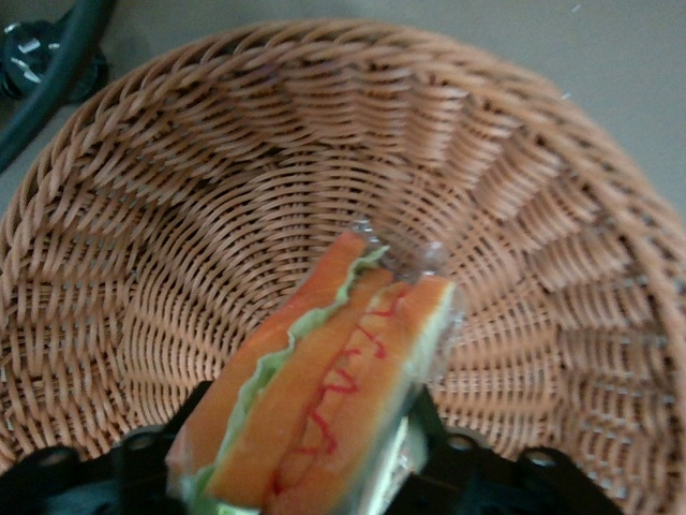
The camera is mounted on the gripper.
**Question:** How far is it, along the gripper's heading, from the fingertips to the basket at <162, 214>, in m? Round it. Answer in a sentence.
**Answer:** Along the tool axis, the basket at <162, 214> sits beyond the tool tip by 0.05 metres.

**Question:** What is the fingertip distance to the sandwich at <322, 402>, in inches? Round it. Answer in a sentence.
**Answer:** The sandwich at <322, 402> is located 2 inches from the end effector's fingertips.

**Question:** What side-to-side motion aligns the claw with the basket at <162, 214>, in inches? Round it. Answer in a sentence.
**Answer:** To line the gripper up with the basket at <162, 214>, it needs to move 3 inches left.

